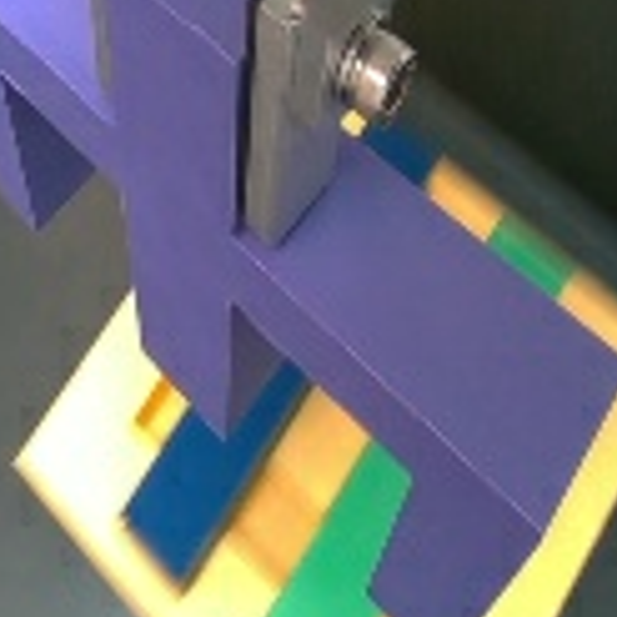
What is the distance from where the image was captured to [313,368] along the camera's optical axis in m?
0.151

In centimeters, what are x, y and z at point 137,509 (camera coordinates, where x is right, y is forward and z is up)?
(-7.7, 35.0, -6.8)

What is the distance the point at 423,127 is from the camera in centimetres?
49.7

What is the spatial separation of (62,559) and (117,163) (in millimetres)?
306

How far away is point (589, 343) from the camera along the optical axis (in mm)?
145

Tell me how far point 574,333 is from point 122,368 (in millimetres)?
287

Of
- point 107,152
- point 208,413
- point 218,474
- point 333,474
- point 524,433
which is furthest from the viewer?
point 333,474

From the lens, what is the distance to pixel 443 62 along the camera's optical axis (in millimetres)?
488

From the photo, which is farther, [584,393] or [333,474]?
[333,474]

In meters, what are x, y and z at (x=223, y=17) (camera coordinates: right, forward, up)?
(-0.013, 0.121, 0.034)

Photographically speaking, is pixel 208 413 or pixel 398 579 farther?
pixel 208 413

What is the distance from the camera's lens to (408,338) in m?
0.141

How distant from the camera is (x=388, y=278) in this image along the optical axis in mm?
146

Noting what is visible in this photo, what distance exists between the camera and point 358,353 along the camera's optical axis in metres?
0.139

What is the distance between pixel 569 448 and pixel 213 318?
72 millimetres

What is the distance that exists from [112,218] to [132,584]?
18.2 centimetres

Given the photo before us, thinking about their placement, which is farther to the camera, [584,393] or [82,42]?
[82,42]

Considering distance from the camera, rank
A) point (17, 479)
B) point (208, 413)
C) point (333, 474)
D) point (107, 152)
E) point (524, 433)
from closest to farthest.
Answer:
point (524, 433)
point (107, 152)
point (208, 413)
point (333, 474)
point (17, 479)

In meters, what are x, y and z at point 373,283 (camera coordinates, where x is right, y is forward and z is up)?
(0.011, 0.145, 0.003)

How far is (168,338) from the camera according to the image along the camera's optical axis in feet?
0.624

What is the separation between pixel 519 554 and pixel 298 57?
0.237 ft

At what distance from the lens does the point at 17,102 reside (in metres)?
0.188

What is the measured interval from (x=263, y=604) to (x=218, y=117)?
0.889 feet
